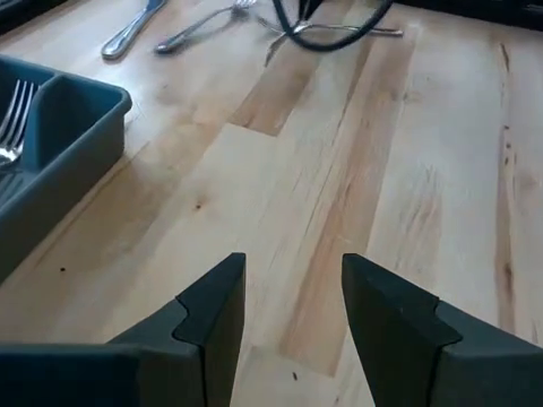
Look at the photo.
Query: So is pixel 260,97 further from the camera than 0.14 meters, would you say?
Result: Yes.
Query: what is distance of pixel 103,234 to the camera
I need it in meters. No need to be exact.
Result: Around 0.22 meters.
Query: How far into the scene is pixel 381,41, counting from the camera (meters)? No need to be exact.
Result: It's roughly 0.41 meters from the lens.
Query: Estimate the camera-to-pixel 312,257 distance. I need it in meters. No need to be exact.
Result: It's about 0.22 meters away.
